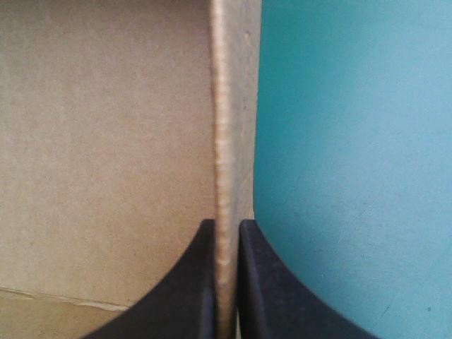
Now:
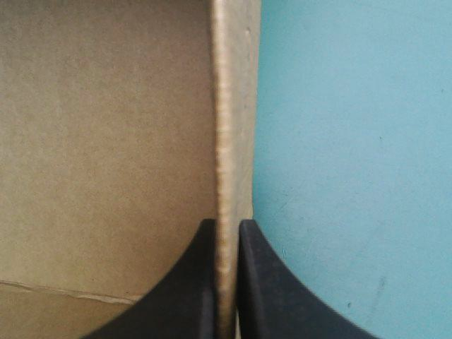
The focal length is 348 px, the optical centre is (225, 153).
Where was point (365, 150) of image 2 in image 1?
[443, 163]
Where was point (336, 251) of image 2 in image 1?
[415, 257]
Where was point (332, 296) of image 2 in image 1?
[411, 300]
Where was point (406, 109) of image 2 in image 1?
out of view
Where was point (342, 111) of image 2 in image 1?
[418, 126]
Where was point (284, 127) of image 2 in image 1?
[360, 142]
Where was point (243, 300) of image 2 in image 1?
on the gripper
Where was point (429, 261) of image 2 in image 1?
out of view
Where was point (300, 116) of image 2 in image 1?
[376, 132]
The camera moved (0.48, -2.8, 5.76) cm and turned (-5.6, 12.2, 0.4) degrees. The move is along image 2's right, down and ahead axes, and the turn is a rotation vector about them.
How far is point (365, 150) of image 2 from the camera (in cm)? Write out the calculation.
Match in image 1: (443, 163)
Lens distortion: small
Corrected for the turn = (443, 163) rotated by (5.6, -12.2, -0.4) degrees = (351, 128)
Parallax in y = 128 − 150 = -22 px
Pixels from centre = 128 − 153 = -25 px
Depth = (focal length × move down − pixels from centre × move ahead) / parallax = (348 × (-2.8) − (-25) × 5.76) / (-22) = (-974.4 − (-144)) / (-22) = -830.4 / (-22) = 37.7 cm
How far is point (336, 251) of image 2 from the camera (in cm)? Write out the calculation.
Match in image 1: (415, 257)
Lens distortion: small
Corrected for the turn = (415, 257) rotated by (5.6, -12.2, -0.4) degrees = (325, 213)
Parallax in y = 213 − 251 = -38 px
Pixels from centre = 213 − 153 = 60 px
Depth = (focal length × move down − pixels from centre × move ahead) / parallax = (348 × (-2.8) − 60 × 5.76) / (-38) = (-974.4 − 345.6) / (-38) = -1320 / (-38) = 34.7 cm
